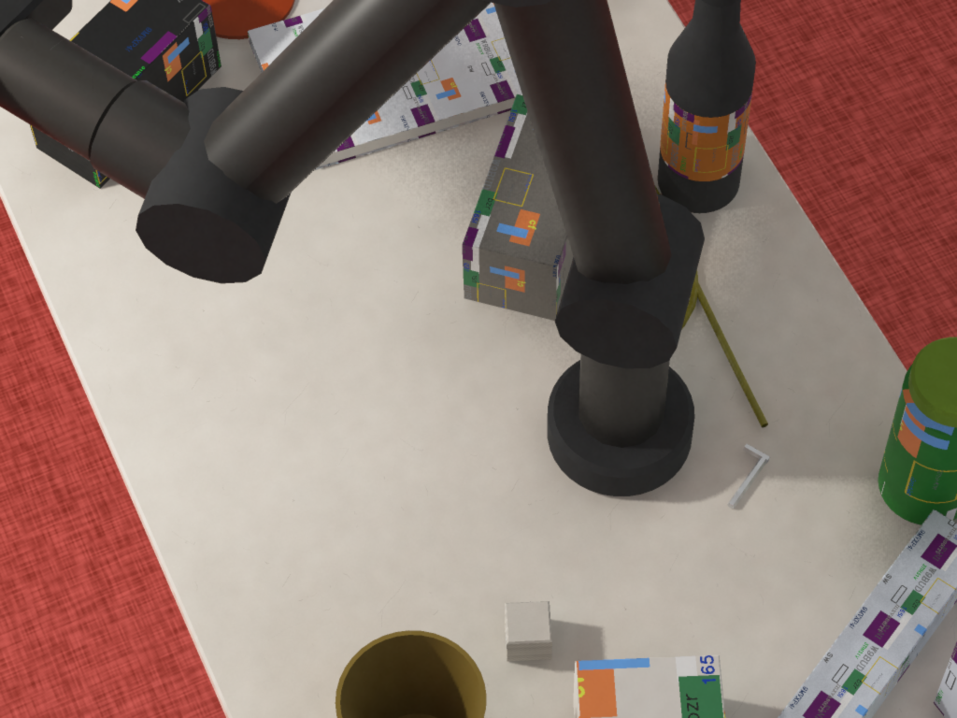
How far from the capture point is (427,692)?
149.7cm

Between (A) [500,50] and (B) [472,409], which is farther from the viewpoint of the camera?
(A) [500,50]

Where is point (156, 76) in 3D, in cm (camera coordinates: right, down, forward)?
(-23.2, -20.4, 171.9)

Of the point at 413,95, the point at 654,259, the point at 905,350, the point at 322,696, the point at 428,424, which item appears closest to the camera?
the point at 654,259

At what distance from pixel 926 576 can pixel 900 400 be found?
0.384 ft

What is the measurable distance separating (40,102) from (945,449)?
594 mm

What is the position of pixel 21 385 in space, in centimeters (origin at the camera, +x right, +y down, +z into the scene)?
(-45.9, 2.7, 239.0)

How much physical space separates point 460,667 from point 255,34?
57.0 cm

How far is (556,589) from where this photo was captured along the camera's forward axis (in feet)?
5.140

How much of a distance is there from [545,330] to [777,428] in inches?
6.94

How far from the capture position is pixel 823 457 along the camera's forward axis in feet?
5.295

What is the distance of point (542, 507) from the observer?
159.8cm

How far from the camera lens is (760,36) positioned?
2602mm

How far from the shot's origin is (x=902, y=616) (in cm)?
151.1

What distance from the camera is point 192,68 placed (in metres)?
1.757

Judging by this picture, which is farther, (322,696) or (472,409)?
(472,409)

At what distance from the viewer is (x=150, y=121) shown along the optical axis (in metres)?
1.319
